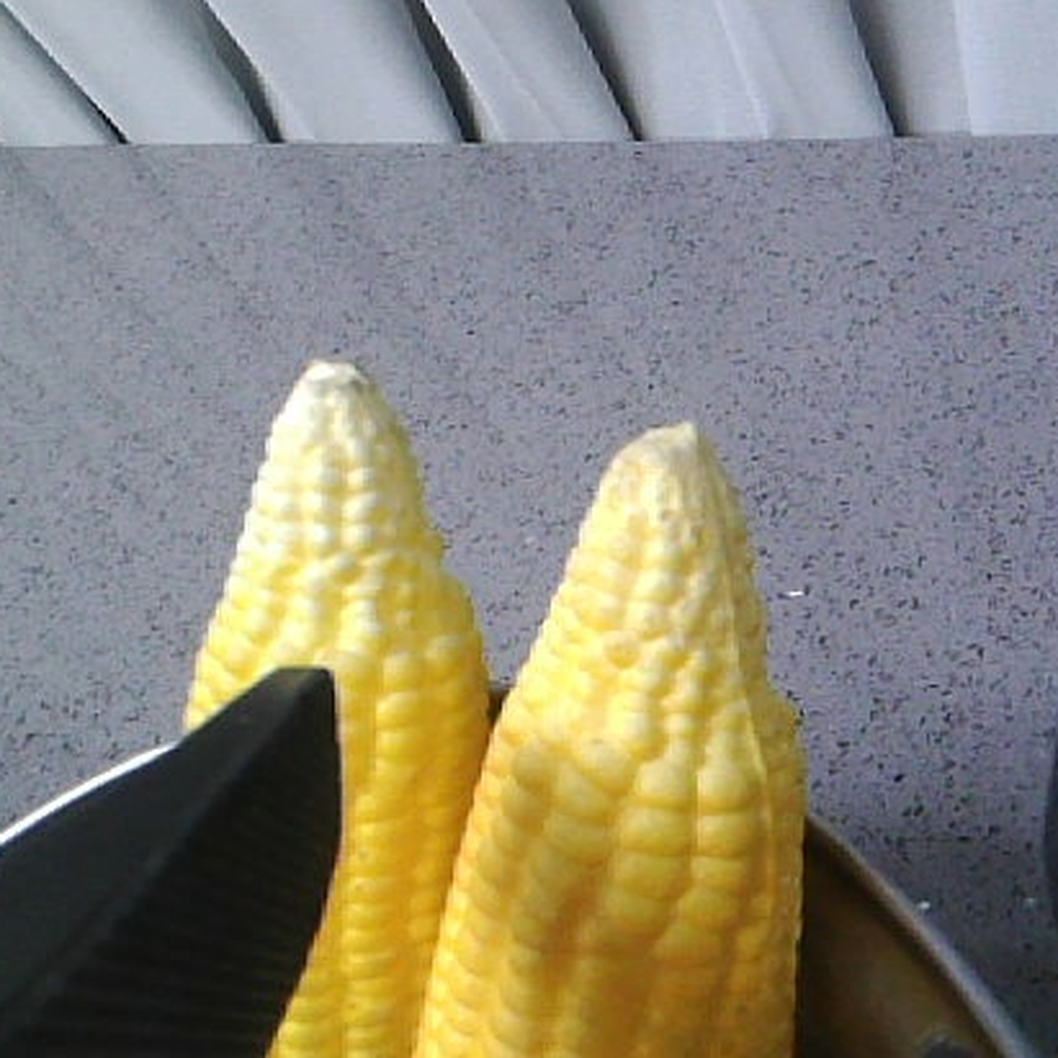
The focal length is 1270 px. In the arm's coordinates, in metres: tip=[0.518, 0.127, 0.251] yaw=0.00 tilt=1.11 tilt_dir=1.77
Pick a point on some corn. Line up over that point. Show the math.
Corn: at (616, 951)
Going straight down, the gripper lands at: (802, 894)
Gap right in the image ≈ -0.018 m
Gap up in the image ≈ -0.006 m
Image right, in the arm's axes = (cos(yaw), sin(yaw)) = (cos(0.00), sin(0.00)) = (1.000, 0.000)
Image up, in the arm's axes = (-sin(yaw), cos(yaw)) = (0.000, 1.000)
Move = gap right × image right + gap up × image up = -0.018 × (1.000, 0.000) + (-0.006) × (0.000, 1.000) = (-0.018, -0.006) m
Target = tip + move = (0.518, 0.127) + (-0.018, -0.006) = (0.500, 0.121) m
Distance to move = √((-0.018)² + (-0.006)²) = 0.019 m
Lined up before moving (within 0.02 m)? 0.019 < 0.02, so yes
